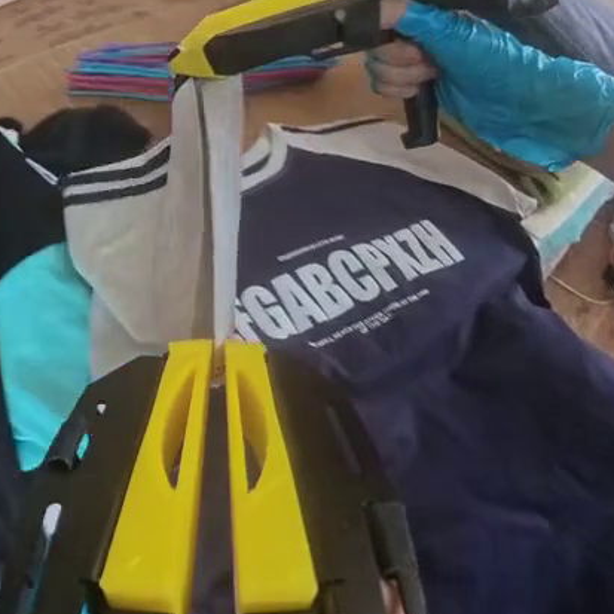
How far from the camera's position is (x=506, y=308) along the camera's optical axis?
44.0 centimetres

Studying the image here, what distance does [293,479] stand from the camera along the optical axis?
7.8 centimetres

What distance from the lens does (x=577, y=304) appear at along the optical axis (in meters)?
1.183

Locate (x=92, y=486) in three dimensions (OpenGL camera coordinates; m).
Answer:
(-0.040, -0.034, -0.068)

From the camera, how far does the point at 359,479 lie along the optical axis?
8.0 centimetres

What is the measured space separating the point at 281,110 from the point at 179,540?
27.69 inches

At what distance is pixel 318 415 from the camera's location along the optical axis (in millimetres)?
94

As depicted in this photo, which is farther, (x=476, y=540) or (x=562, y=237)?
(x=562, y=237)

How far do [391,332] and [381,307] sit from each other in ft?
0.104

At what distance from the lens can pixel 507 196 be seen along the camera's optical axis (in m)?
0.533

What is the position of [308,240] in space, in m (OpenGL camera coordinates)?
(0.003, 0.074, -0.466)

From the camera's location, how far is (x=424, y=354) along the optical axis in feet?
1.277

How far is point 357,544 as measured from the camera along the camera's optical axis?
6.7 centimetres

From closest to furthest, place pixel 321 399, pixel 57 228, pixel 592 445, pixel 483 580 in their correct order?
pixel 321 399, pixel 483 580, pixel 592 445, pixel 57 228

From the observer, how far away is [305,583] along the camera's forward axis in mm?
59

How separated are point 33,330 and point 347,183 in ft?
1.334

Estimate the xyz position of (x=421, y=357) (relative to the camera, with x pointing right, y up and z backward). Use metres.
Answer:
(0.107, -0.045, -0.386)

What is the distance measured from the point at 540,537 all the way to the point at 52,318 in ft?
1.422

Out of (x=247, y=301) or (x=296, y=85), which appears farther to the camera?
(x=296, y=85)

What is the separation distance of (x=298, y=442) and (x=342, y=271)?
366 millimetres

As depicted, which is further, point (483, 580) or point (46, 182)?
point (46, 182)

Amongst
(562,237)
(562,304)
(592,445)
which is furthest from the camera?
(562,304)
